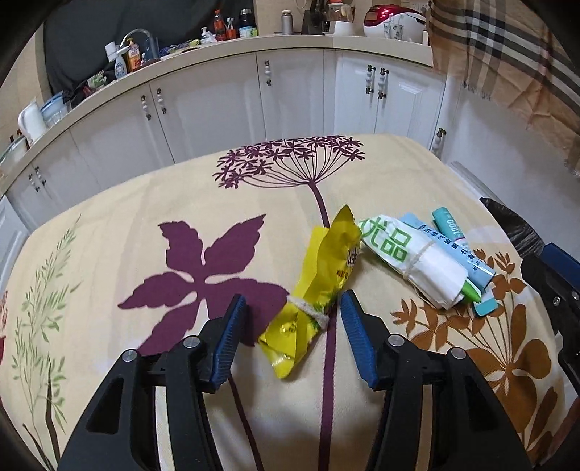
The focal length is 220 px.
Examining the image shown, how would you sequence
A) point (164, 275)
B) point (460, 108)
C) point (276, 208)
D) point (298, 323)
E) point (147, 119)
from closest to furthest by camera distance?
point (298, 323)
point (164, 275)
point (276, 208)
point (460, 108)
point (147, 119)

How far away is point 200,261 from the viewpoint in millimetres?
147

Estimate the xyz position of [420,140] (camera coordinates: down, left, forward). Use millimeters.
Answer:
(-310, -385, 538)

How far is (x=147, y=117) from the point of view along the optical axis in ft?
2.131

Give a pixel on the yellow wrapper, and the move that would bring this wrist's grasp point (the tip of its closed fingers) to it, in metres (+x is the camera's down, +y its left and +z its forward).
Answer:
[319, 286], offset (-0.013, -0.013, -0.021)

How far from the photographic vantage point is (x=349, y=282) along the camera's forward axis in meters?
0.131

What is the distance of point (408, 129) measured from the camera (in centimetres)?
56.7

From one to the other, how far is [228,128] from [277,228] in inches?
34.88

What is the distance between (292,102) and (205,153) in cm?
45.4

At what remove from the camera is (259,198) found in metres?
0.184

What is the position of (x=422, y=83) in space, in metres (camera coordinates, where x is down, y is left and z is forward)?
(-0.450, -0.365, 0.422)

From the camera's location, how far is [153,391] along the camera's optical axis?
0.199ft

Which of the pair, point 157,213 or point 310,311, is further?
point 157,213

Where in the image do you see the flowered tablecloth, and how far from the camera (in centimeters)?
(145, 203), 19.7 centimeters

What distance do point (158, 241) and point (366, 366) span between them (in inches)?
6.79

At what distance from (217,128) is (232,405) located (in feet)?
3.232

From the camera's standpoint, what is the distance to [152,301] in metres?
0.127

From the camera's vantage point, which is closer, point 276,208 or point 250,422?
point 250,422

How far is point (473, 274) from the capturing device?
3.93 inches
